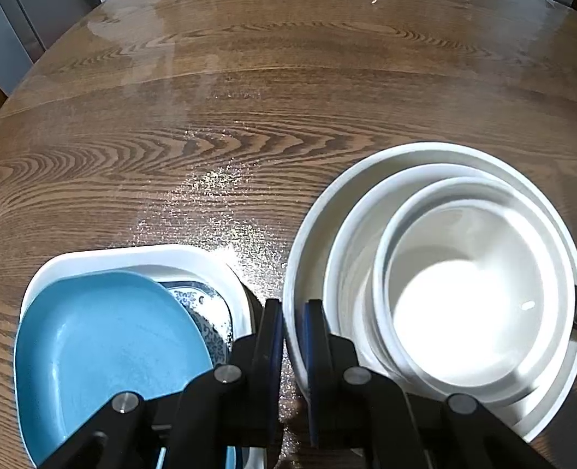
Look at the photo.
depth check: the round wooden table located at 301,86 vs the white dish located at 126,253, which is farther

the round wooden table

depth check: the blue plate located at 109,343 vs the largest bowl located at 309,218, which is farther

the blue plate

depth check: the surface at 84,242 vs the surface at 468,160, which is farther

the surface at 84,242

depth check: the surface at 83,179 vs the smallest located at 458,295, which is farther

the surface at 83,179

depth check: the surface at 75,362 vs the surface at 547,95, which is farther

the surface at 547,95

